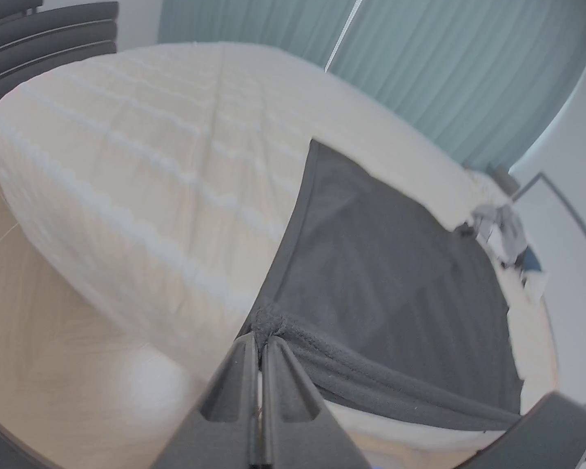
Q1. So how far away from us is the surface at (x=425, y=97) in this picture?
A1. 1255 millimeters

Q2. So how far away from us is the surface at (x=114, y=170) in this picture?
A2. 160 millimeters

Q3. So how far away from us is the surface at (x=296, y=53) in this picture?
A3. 1299 millimeters

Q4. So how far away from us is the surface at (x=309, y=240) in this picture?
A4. 207 millimeters

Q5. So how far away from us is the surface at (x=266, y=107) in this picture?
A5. 366 millimeters

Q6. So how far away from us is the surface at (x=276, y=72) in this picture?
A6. 585 millimeters

